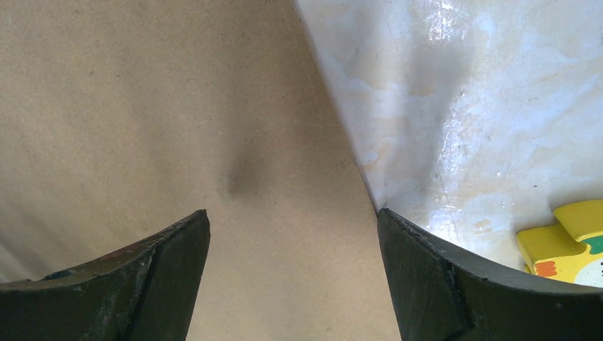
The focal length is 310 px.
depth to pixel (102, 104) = 0.149 m.
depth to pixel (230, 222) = 0.172 m.
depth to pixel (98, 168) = 0.170 m.
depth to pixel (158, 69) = 0.134 m.
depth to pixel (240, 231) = 0.174 m.
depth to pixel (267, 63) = 0.123 m.
